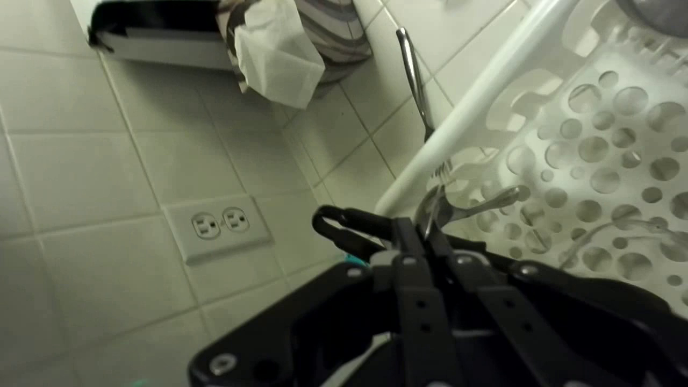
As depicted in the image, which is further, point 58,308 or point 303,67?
point 303,67

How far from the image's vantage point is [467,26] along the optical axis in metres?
0.419

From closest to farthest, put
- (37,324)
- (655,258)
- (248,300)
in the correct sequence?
(37,324) < (655,258) < (248,300)

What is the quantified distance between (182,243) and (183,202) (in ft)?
0.169

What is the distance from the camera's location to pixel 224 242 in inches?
17.88

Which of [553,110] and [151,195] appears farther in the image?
[151,195]

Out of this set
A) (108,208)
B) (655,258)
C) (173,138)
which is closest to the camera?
(655,258)

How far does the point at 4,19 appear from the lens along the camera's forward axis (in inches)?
17.25

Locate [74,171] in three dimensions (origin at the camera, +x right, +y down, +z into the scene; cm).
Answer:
(-27.1, -2.4, 39.3)

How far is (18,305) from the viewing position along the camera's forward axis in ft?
1.034

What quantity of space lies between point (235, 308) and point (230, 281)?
1.21 inches

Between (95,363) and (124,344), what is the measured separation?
2.4cm

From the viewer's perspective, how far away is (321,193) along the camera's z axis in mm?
581

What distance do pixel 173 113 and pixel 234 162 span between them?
0.313 feet

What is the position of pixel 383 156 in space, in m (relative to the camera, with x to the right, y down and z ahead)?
(0.047, -0.050, 0.500)

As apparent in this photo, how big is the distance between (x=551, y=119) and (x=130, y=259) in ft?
1.381

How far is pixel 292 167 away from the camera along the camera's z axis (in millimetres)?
589

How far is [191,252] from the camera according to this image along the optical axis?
1.383 ft

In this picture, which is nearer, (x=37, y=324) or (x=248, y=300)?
(x=37, y=324)

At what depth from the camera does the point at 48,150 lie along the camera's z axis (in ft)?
1.275

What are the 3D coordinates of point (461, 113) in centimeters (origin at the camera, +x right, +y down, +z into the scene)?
(9.2, -6.7, 31.6)

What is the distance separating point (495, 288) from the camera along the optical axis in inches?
4.10

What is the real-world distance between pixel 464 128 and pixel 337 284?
0.242 m
